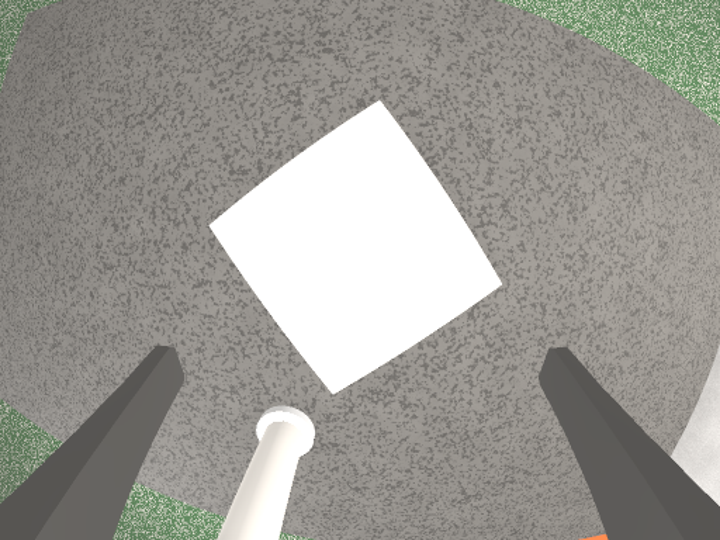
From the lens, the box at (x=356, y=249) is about 15.0 in away.
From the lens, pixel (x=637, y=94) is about 15.6 in away.
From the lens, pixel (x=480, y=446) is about 19.4 in away.
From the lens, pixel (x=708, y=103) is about 35.9 in away.
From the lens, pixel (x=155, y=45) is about 15.9 in away.
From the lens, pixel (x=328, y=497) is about 20.3 in away.
